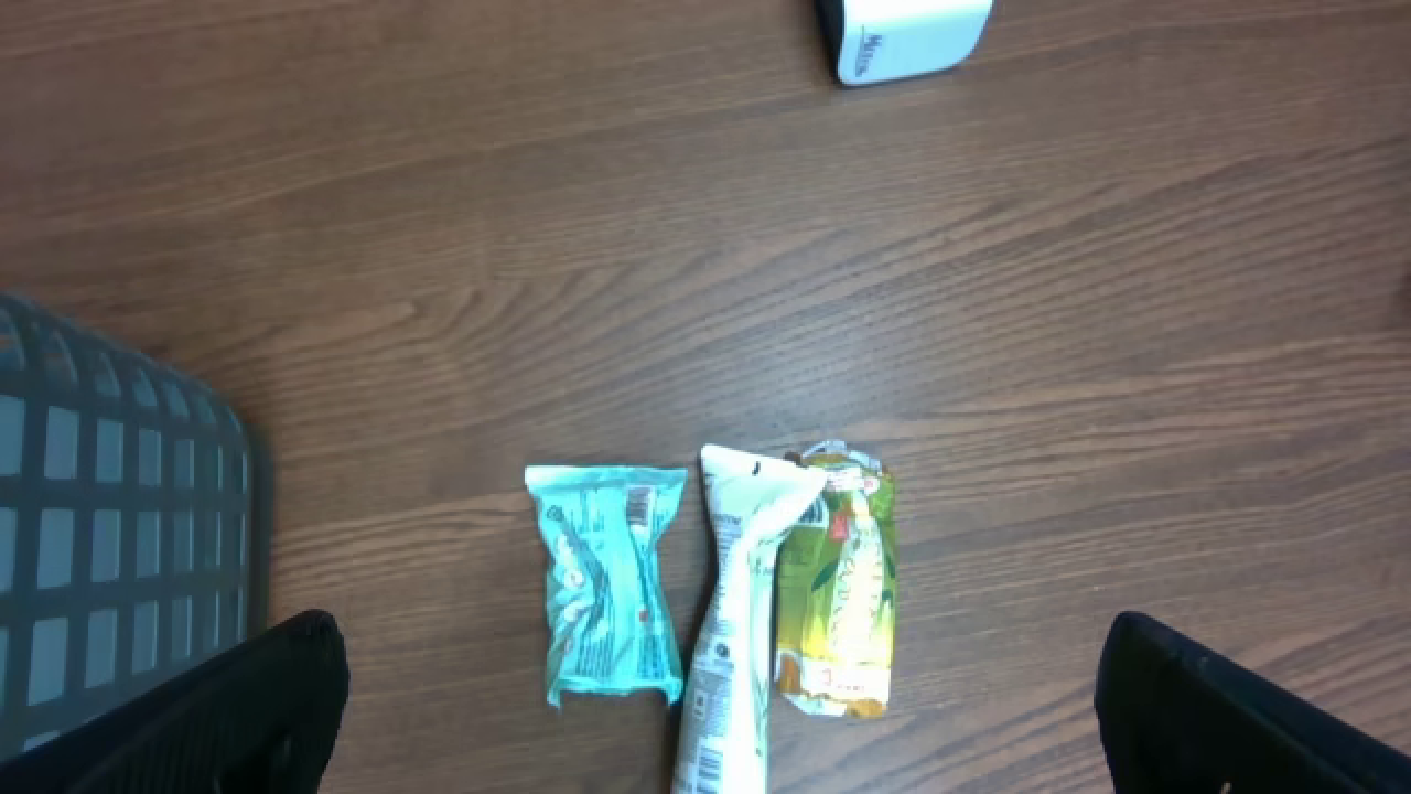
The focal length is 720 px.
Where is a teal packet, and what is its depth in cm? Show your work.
Position in the image: (605, 506)
Endpoints: (606, 466), (606, 693)
Size in the image = 693 - 466 = 227 px
Physical size: about 11.7 cm
Distance from the camera = focal length * physical size / size in the image = 720 * 11.7 / 227 = 37.1 cm
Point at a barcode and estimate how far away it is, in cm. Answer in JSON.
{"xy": [708, 759], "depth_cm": 34.3}
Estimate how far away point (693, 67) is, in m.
0.456
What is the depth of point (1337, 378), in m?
0.427
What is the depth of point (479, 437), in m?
0.414
